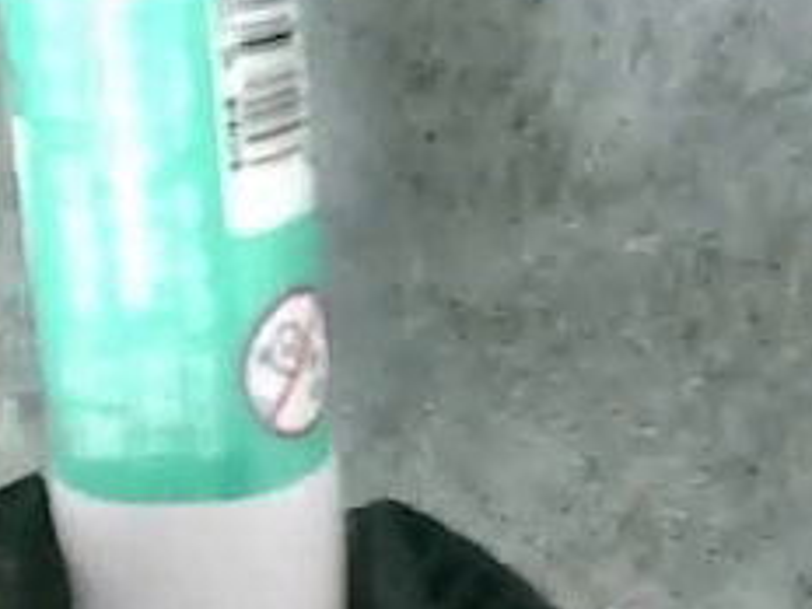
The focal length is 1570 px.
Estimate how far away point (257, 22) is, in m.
0.11
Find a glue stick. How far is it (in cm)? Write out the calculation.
Pixel: (155, 40)
Edge pixels: (14, 141), (307, 120)
Size in pixels = sqrt((307 - 14)^2 + (141 - 120)^2) = 294 px
True size: about 2.1 cm
Distance from the camera = focal length * true size / size in pixels = 1570 * 2.1 / 294 = 11.2 cm
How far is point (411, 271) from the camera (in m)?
0.15
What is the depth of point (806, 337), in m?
0.16
